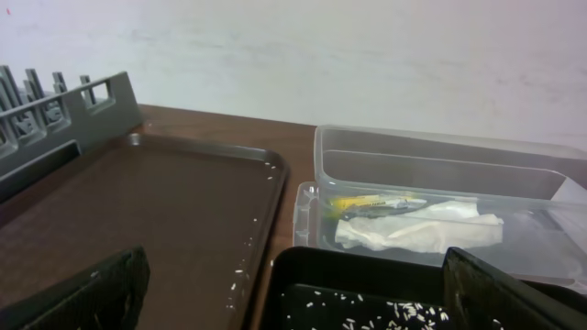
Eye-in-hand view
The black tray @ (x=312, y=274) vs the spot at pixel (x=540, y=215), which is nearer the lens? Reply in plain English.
Going with the black tray @ (x=312, y=274).
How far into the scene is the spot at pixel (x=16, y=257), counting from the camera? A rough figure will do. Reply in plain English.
Somewhere near 29 centimeters.
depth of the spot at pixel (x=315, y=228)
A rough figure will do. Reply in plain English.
35 centimeters.
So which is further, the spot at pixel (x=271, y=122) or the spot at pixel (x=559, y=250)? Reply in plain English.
The spot at pixel (x=271, y=122) is farther.
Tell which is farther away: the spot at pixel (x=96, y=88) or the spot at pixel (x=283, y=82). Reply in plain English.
The more distant is the spot at pixel (x=283, y=82).
